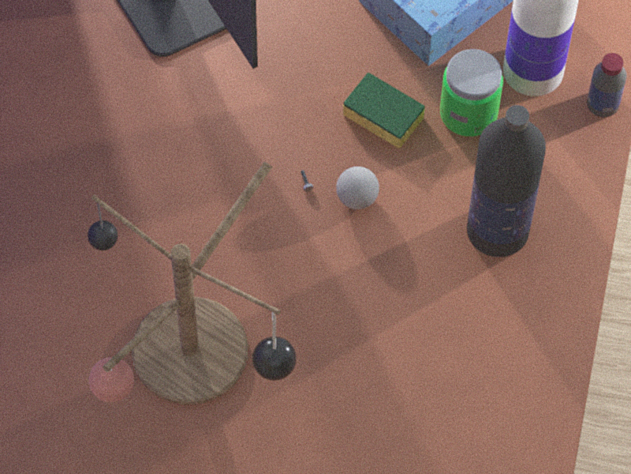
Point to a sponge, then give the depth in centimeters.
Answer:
(383,110), 317.1 centimeters

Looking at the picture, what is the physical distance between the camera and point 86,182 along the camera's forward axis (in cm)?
315.0

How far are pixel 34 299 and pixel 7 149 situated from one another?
0.243 m

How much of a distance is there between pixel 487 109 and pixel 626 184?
927 mm

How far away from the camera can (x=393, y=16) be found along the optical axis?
323.4 centimetres

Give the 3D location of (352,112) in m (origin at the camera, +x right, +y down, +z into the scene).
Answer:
(0.053, -0.177, 3.179)

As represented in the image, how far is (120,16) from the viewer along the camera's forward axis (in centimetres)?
328.0

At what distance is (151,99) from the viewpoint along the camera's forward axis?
321.4 centimetres

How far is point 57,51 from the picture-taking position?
10.665ft

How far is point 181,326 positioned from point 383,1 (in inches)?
23.99

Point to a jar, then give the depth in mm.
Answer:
(471, 92), 3092 mm

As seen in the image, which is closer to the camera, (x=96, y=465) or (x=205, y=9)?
(x=96, y=465)

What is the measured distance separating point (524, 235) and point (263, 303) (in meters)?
0.503

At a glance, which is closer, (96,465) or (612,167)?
(96,465)

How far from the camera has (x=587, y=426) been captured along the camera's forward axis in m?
3.776

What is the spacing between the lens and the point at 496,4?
3261 millimetres

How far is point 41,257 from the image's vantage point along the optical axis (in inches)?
121.83

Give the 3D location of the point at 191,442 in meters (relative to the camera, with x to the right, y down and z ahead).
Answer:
(-0.165, 0.272, 2.968)

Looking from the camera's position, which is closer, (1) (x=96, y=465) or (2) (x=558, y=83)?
(1) (x=96, y=465)
